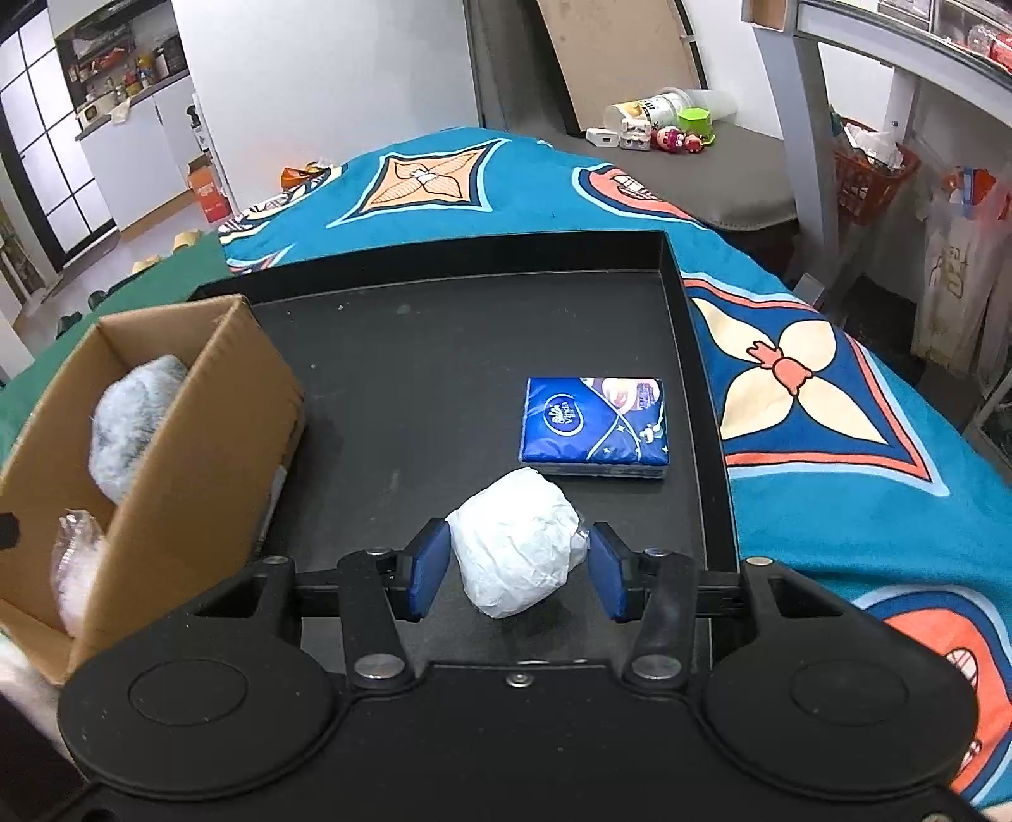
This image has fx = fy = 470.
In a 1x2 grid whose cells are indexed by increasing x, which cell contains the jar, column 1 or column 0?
Column 1.
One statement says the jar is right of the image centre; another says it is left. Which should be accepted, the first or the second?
The first.
